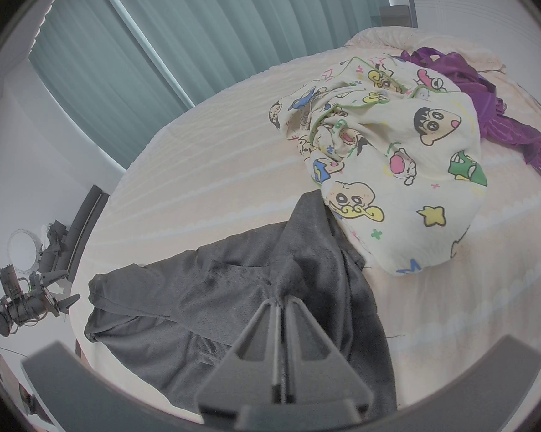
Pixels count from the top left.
- the point at (266,258) depth from viewpoint: 5.9 inches
- the point at (259,254) range from camera: 6.1 inches
- measured depth of the point at (265,257): 5.9 inches
- nearest to cam (the point at (168,285)|the point at (192,353)): the point at (192,353)
- 3D distance between the point at (344,261) and the point at (266,258): 2.8 inches
